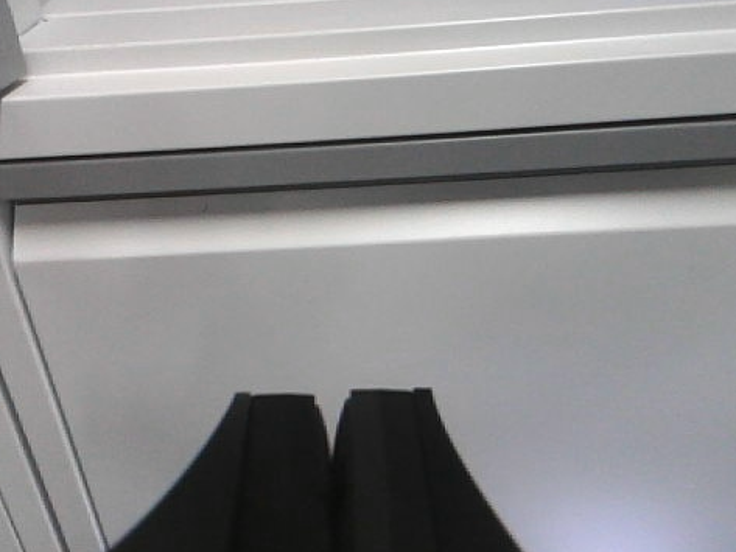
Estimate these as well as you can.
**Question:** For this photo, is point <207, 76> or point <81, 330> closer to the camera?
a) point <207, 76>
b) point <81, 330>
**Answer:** a

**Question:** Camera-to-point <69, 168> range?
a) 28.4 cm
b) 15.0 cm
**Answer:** a

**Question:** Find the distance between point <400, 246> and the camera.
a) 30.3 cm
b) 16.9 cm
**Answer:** a

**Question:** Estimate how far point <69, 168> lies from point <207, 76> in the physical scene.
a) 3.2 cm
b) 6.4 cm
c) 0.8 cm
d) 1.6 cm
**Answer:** b

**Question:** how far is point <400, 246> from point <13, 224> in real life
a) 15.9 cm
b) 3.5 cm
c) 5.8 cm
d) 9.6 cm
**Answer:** a

